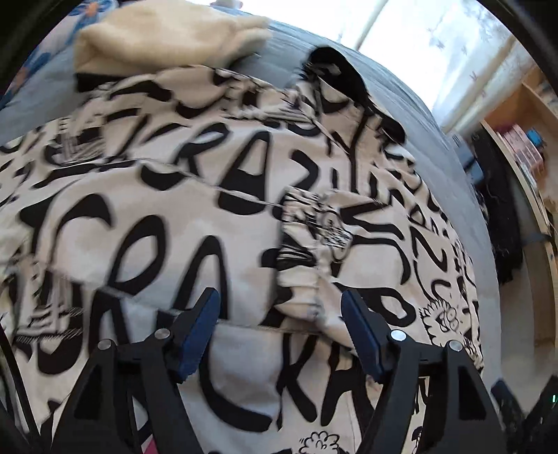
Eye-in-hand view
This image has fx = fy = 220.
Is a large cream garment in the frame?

yes

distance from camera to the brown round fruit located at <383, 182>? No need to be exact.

I don't see a brown round fruit.

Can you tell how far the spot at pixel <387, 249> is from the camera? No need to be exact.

0.21 m

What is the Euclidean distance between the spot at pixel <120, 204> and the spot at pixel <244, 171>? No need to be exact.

0.11 m

